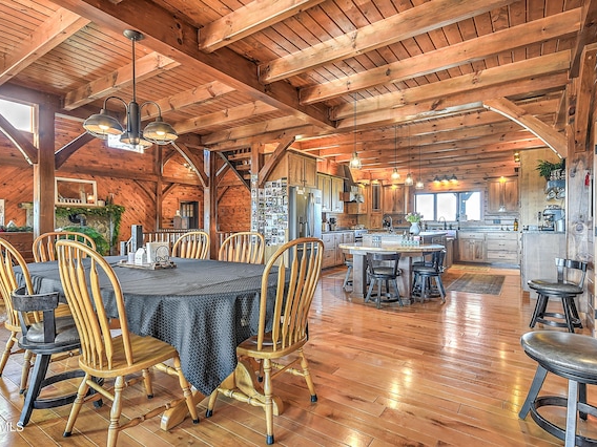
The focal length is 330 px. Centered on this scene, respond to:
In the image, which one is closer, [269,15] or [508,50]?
[269,15]

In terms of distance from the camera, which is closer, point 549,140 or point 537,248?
point 549,140

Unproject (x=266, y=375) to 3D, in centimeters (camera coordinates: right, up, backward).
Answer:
(-16, -77, -171)

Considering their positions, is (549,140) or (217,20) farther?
(549,140)

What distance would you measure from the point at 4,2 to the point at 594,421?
4.91 metres

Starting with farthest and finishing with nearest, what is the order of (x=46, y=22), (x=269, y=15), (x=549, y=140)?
(x=549, y=140)
(x=46, y=22)
(x=269, y=15)

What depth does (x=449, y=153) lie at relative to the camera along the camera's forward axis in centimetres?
782

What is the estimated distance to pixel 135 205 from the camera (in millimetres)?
9773

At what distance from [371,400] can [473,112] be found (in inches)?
191

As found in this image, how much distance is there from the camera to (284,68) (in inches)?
133

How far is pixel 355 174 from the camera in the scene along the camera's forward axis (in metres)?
10.1

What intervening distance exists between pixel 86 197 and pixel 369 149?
7.17m

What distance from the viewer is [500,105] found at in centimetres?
389

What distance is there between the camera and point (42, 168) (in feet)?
14.4

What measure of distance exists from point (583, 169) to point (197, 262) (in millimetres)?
4204

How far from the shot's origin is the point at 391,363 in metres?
2.53

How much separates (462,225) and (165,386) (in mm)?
8953

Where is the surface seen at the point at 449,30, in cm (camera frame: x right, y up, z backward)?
(131, 168, -289)

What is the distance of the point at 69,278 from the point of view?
5.05 ft

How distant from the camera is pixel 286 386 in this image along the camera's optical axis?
223 centimetres

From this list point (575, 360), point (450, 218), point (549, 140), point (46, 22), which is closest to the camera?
point (575, 360)

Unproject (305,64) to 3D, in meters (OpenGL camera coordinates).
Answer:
(0.07, 1.52, -3.20)

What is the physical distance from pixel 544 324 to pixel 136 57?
5.11 metres
